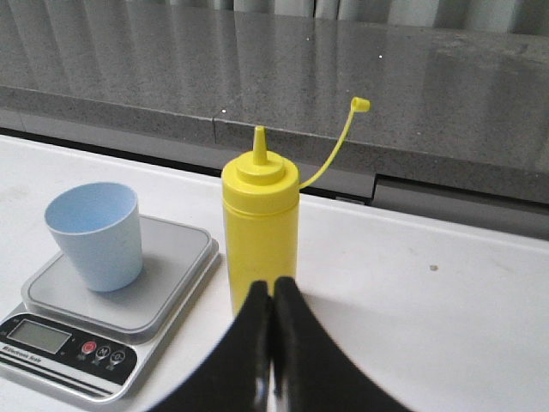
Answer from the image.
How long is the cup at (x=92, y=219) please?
3.9 inches.

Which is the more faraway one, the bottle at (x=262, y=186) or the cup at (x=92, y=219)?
The cup.

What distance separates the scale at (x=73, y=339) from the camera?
14.8 inches.

